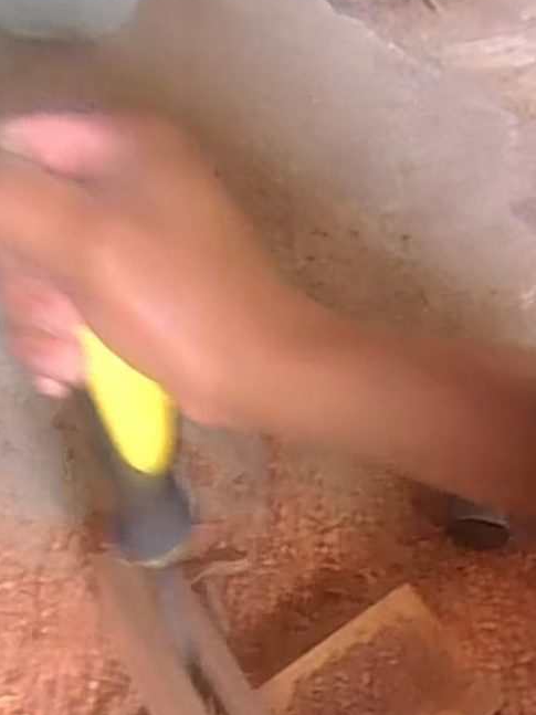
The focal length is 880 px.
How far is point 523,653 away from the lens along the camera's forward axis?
499 mm

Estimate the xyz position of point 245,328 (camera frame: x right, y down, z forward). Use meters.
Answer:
(-0.006, -0.008, 0.256)

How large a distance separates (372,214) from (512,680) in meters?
0.395

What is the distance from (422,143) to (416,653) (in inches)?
19.10

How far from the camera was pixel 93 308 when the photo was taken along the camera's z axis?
0.248 metres

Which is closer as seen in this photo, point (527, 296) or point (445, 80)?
point (527, 296)

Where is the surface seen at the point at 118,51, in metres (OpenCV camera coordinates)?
(-0.143, -0.293, 0.862)

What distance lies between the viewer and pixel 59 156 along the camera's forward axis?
0.254 metres

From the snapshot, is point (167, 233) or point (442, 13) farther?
point (442, 13)

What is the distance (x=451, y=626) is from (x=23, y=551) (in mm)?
257

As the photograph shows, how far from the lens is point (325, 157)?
773mm

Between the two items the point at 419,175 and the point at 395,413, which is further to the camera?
the point at 419,175

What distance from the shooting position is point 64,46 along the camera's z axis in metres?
0.853

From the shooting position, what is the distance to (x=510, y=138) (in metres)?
0.818

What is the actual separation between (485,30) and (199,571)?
750 mm

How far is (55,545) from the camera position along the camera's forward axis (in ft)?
1.742

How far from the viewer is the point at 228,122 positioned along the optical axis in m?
0.792

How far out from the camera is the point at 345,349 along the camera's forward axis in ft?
0.870

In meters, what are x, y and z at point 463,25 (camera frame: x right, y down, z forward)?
(0.221, -0.372, 1.006)

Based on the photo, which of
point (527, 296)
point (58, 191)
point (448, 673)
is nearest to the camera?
point (58, 191)

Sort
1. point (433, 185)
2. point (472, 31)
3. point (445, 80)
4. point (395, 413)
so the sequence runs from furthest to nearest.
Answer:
point (472, 31)
point (445, 80)
point (433, 185)
point (395, 413)

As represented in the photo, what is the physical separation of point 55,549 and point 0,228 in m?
0.331

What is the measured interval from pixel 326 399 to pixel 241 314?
3.8 centimetres
